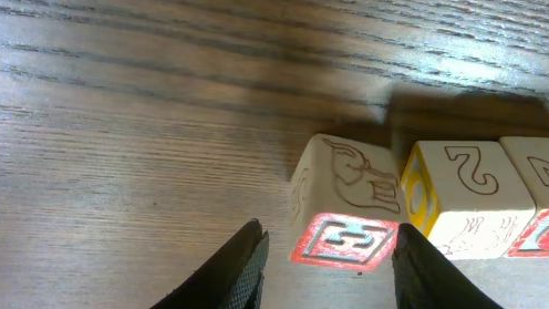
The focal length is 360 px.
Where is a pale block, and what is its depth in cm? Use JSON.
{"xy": [349, 214], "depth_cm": 9.6}
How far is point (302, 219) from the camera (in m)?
0.101
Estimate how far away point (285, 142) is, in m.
0.121
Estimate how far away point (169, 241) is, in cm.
15.6
